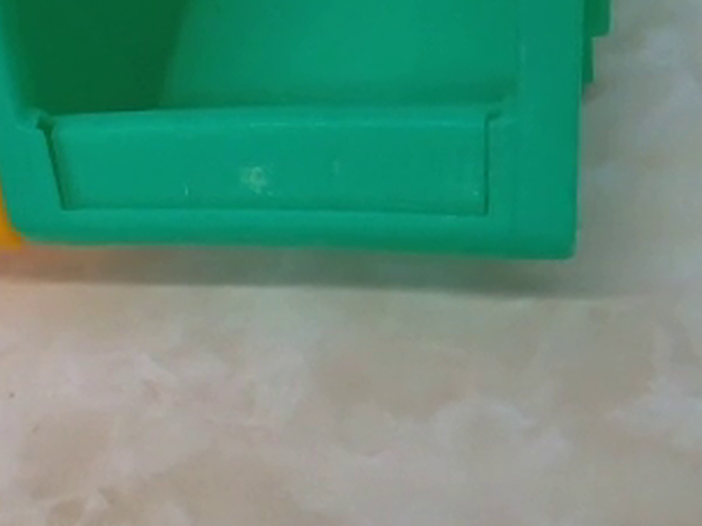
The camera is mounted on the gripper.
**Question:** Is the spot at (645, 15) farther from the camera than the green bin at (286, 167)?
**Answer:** yep

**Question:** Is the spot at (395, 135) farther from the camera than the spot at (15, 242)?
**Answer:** nope

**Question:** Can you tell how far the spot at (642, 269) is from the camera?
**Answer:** 19.1 cm

